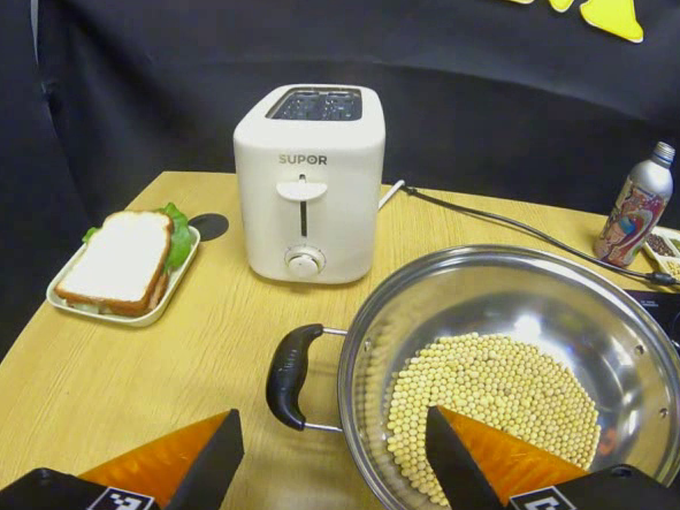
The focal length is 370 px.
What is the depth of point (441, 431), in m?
0.129
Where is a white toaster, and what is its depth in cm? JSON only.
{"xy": [312, 132], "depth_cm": 25.5}
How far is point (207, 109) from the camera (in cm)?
49.5
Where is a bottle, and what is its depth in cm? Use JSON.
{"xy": [644, 196], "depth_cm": 31.4}
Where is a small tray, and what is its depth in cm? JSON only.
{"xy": [174, 282], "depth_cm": 30.5}
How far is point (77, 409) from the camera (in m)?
0.213
